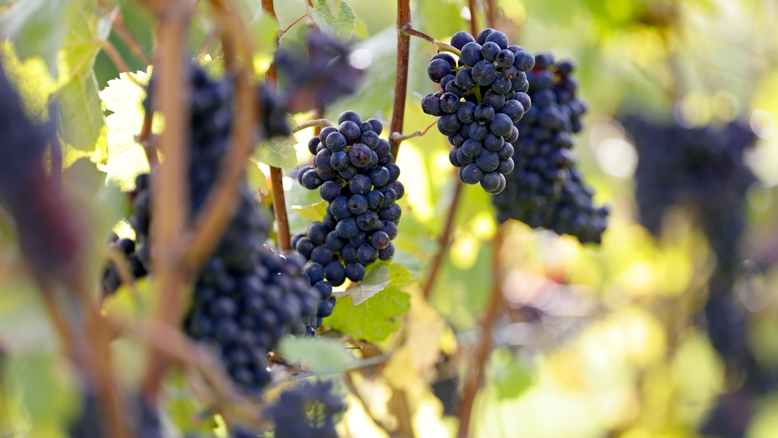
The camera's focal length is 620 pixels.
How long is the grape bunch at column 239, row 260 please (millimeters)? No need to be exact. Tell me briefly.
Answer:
166 mm or so.
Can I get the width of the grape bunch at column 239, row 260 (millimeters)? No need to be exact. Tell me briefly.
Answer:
Looks like 80 mm.
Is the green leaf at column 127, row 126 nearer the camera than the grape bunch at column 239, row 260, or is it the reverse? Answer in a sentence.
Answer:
That would be the grape bunch.
